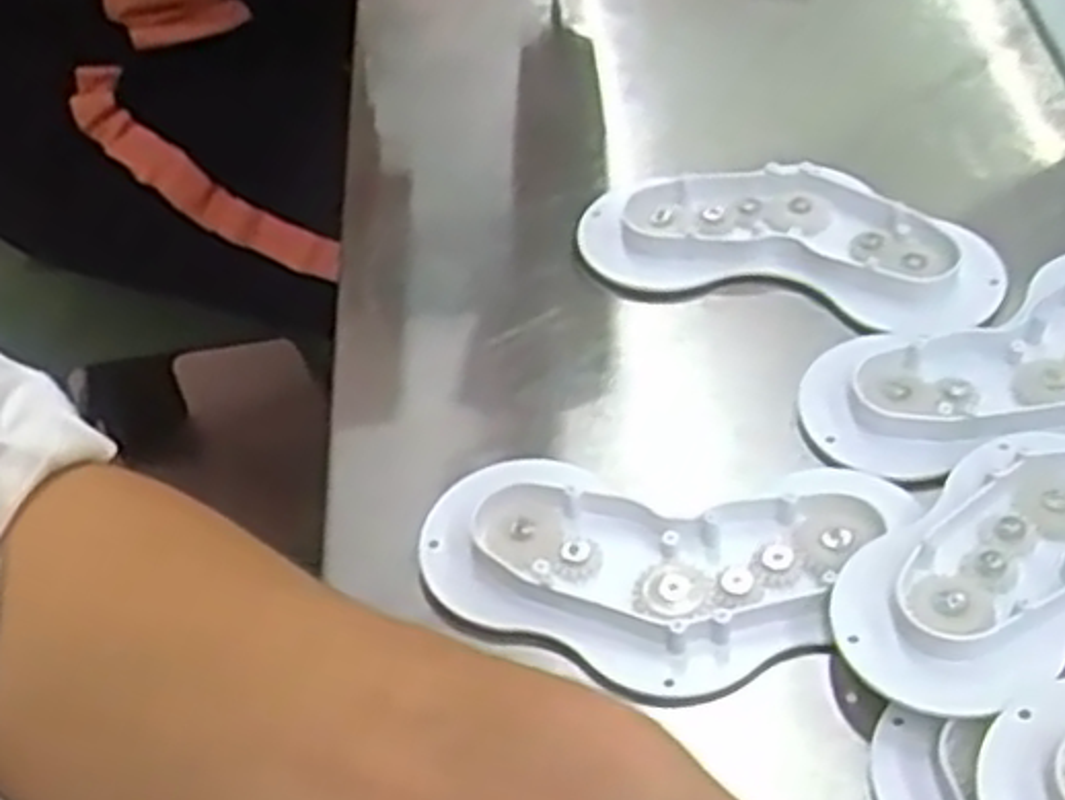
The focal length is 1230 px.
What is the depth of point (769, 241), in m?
0.438
